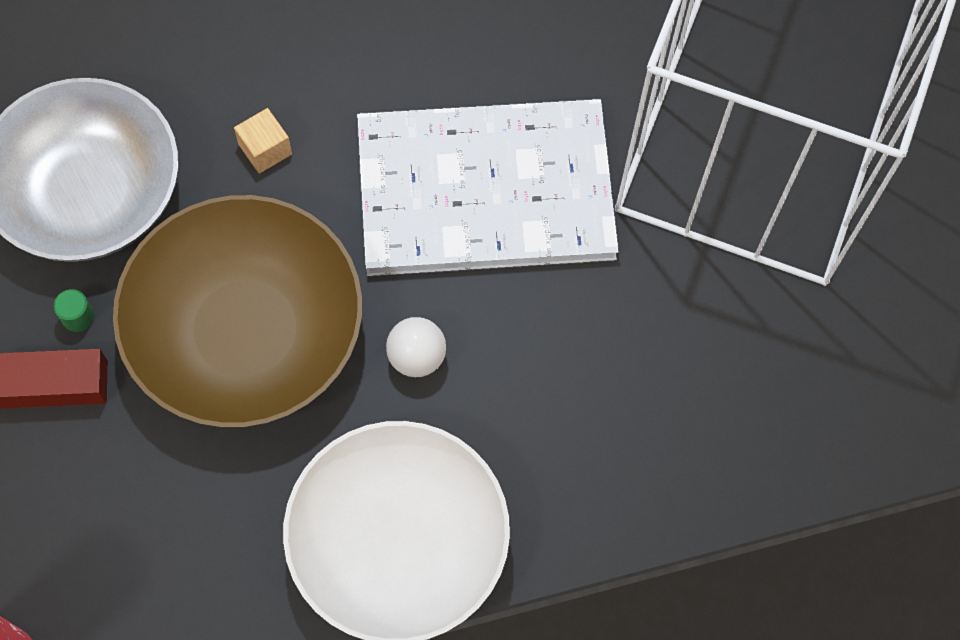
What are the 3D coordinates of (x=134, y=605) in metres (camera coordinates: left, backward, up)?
(0.221, -1.007, -0.182)

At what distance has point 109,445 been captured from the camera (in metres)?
1.043

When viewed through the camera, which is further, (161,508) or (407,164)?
(407,164)

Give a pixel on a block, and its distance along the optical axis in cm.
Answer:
(263,140), 109.2 cm

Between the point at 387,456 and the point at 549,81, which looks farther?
the point at 549,81

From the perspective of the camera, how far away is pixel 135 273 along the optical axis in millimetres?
1047

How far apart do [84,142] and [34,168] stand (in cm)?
3.9

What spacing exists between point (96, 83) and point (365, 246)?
0.220 m

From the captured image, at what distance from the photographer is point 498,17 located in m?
1.160

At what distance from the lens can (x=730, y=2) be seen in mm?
1168

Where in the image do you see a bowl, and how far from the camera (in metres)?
[396,532], 1.021 metres

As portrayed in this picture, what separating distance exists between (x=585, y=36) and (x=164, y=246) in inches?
13.54

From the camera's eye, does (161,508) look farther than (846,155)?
No

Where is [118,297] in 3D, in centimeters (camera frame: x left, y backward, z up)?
(23.7, -103.4, 1.5)

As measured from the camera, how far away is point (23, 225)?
1.082 meters

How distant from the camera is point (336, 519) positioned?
1022mm

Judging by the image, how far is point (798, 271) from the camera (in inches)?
42.83

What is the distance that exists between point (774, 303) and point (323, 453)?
328 mm

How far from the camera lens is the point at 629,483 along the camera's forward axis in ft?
3.410
